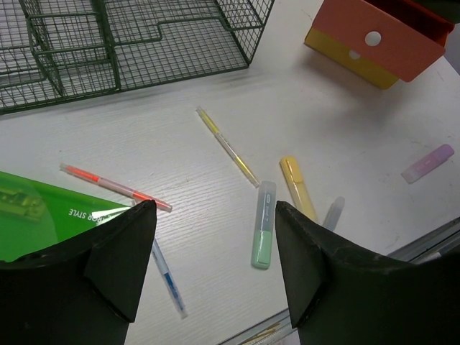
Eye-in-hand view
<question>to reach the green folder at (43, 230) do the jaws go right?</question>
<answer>Nope.</answer>
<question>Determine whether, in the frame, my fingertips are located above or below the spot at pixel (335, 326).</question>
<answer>Above.</answer>
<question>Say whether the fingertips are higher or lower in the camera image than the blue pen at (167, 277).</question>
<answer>Higher.</answer>
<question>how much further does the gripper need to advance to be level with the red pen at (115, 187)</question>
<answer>About 13.6 centimetres.</answer>
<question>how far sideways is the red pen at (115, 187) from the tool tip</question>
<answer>Left 13.7 centimetres.</answer>
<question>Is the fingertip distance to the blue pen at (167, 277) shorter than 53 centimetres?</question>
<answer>Yep.</answer>
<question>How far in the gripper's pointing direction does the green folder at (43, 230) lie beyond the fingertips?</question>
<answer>About 7.2 centimetres.</answer>
